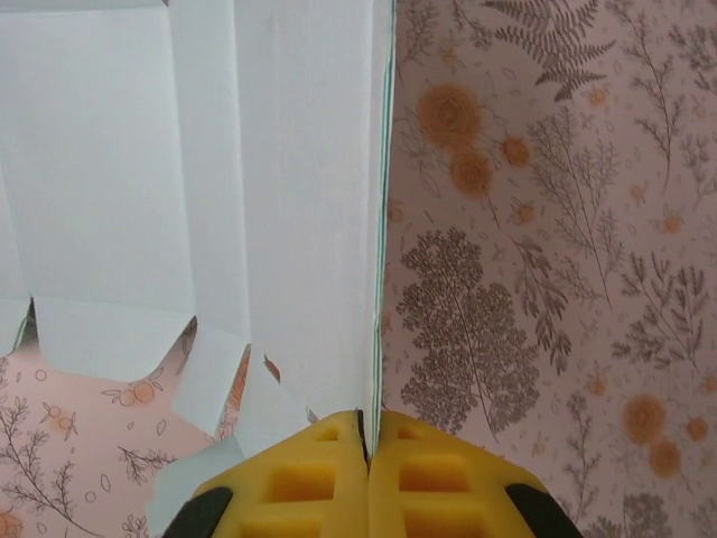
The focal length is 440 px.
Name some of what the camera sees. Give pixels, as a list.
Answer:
- box panel [301,191]

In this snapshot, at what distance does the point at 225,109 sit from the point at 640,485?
40.6cm

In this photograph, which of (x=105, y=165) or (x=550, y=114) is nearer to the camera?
(x=105, y=165)

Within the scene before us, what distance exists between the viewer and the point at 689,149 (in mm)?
347

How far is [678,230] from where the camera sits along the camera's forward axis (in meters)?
0.35

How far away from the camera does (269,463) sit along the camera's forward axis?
0.07 metres

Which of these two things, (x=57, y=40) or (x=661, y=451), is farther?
(x=661, y=451)

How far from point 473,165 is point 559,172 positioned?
0.229 feet

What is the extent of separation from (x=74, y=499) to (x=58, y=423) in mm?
47

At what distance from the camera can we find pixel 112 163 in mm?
204

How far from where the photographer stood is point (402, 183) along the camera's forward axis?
297 mm

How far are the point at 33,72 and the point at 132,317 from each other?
0.12 meters

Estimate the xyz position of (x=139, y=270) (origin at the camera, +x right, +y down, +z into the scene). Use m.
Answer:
(-0.111, 0.001, 0.217)

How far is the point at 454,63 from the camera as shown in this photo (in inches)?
11.87

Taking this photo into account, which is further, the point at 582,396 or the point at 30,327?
the point at 582,396

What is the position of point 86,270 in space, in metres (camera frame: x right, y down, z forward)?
(-0.139, 0.001, 0.219)

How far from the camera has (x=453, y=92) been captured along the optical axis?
0.30 m

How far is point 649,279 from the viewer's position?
0.34 metres
